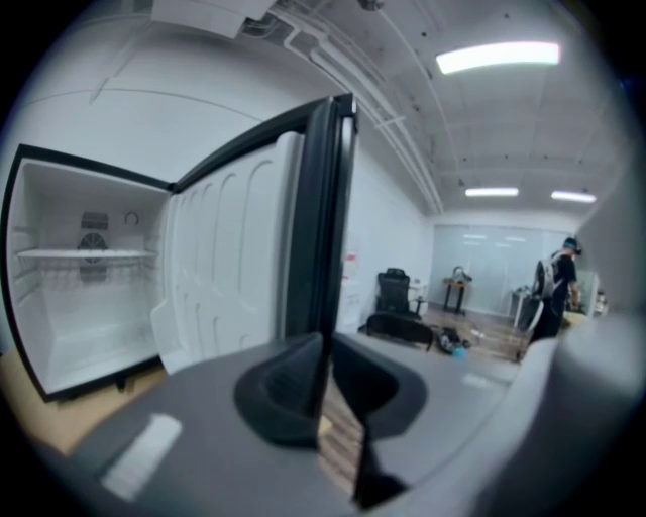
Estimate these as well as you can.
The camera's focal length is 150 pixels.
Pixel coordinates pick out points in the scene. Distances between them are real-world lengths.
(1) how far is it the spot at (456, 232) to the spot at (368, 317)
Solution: 452.5 centimetres
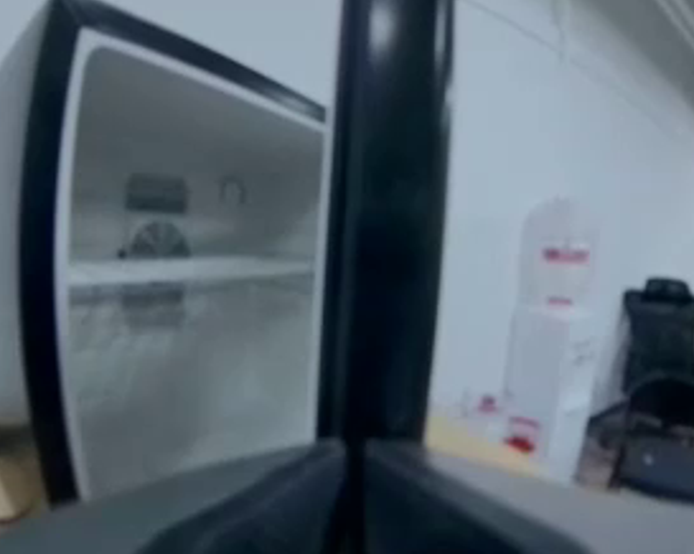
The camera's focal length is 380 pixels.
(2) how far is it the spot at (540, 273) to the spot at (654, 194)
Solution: 164.4 centimetres
